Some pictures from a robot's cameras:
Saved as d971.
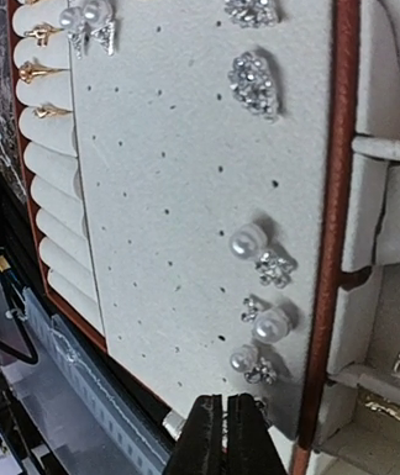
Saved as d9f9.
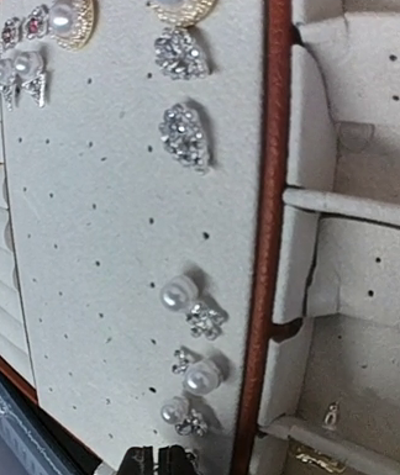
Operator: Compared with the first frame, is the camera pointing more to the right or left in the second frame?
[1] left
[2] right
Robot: [2] right
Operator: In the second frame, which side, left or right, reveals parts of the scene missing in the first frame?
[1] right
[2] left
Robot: [1] right
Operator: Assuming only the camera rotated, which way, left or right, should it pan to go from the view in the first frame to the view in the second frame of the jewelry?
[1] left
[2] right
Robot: [2] right
